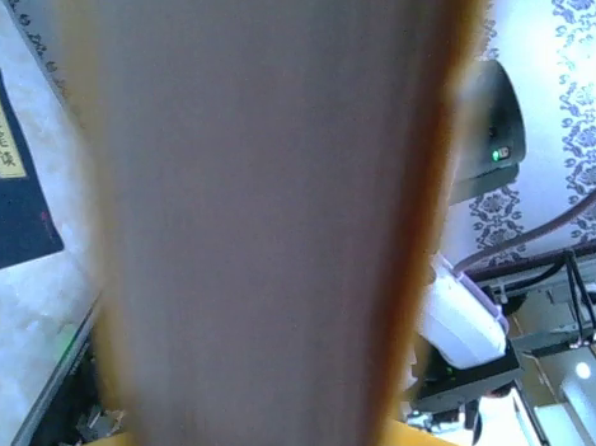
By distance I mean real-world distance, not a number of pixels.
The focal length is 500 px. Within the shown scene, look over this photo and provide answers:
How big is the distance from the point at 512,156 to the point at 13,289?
40.2 cm

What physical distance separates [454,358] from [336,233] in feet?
1.457

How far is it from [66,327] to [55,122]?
0.238m

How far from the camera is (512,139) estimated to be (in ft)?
0.853

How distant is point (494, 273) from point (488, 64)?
585 millimetres

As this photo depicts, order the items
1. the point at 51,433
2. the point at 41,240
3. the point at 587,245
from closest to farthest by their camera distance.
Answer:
the point at 51,433 < the point at 41,240 < the point at 587,245

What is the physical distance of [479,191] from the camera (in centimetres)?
29.7

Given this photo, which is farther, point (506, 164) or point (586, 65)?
point (586, 65)

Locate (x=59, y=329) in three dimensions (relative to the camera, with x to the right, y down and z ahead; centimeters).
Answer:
(-22.7, 10.2, 46.0)

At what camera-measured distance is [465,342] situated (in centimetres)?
43.5

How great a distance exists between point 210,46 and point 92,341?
1.668 feet

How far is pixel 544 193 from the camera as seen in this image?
0.726 m

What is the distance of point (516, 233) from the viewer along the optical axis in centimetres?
76.0

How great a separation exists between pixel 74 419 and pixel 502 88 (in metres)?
0.430

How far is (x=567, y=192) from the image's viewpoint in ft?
2.383

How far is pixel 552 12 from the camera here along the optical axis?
615mm

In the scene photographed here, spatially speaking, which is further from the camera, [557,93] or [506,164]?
[557,93]

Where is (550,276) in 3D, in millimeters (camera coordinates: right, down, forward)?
(369, 79, 738)

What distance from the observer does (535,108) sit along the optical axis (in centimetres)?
66.8

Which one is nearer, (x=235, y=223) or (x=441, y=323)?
(x=235, y=223)

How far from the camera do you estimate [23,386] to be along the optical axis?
39.8cm

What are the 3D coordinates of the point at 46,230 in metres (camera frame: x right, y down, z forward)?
(-0.246, 0.007, 0.478)

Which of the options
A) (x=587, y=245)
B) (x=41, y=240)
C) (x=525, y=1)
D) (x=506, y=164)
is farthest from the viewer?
(x=587, y=245)
